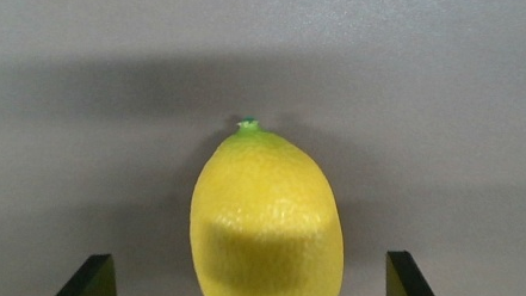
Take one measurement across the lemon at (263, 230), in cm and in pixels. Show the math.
Actual size ≈ 5.8 cm
Endpoints: (191, 243), (337, 218)
Apparent size = sqrt((337 - 191)^2 + (243 - 218)^2) = 148 px
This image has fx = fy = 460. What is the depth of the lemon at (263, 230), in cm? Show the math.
Distance from the camera = focal length * actual size / apparent size = 460 * 5.8 / 148 = 18.0 cm
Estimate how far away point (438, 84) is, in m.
0.218
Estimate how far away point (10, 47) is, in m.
0.217
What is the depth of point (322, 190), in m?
0.187
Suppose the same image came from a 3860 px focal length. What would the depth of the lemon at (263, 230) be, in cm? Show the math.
Distance from the camera = focal length * actual size / apparent size = 3860 * 5.8 / 148 = 151.3 cm
